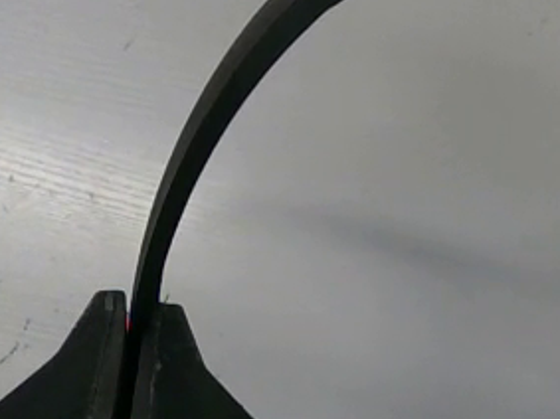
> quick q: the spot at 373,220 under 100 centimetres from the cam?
Yes
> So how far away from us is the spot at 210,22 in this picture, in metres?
0.488 metres or so.
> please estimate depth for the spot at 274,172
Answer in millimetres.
Depth: 486 millimetres.
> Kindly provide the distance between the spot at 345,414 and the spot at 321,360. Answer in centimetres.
I get 3.5 centimetres.
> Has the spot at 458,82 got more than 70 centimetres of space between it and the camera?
No
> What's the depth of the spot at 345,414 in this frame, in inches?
Close to 18.9 inches.
